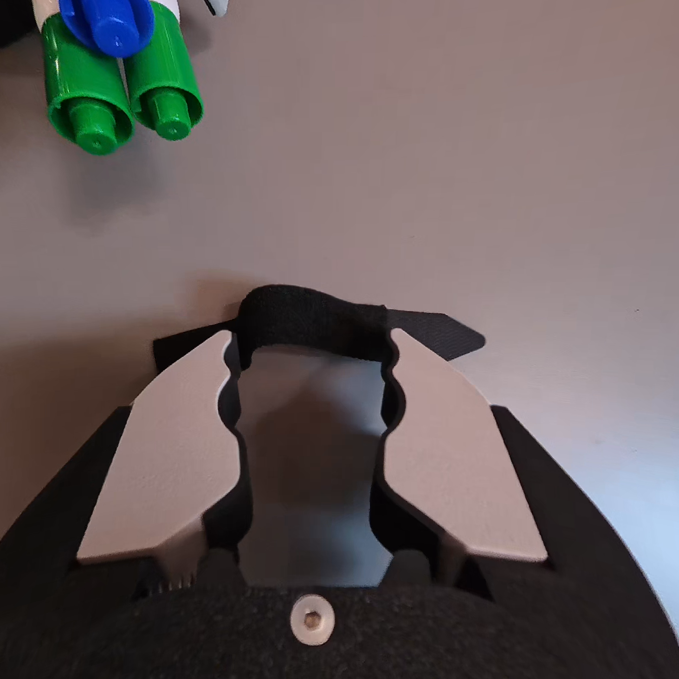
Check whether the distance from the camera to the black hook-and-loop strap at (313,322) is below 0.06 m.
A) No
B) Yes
A
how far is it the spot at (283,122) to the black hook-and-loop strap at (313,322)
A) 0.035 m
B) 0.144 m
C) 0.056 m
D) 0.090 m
D
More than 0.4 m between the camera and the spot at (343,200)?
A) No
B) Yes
A
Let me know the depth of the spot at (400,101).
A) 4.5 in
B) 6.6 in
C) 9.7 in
B
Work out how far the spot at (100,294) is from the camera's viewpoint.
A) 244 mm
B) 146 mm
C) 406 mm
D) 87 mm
B
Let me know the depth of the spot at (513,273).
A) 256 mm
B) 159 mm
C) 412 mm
B
